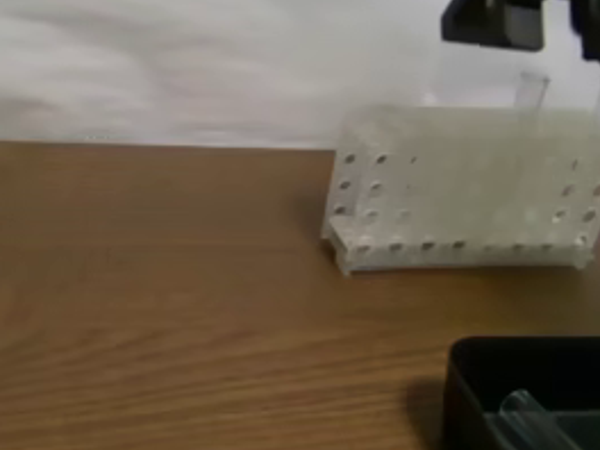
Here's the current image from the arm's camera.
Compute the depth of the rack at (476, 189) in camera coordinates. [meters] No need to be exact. Roughly 0.49m from the viewpoint.
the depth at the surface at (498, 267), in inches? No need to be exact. 21in from the camera.
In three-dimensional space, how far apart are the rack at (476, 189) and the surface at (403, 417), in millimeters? I'd say 170mm.
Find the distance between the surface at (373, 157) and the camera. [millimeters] Depth: 457mm.
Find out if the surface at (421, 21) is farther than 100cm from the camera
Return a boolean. false
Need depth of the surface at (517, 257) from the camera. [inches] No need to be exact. The camera is 21in from the surface at (517, 257).
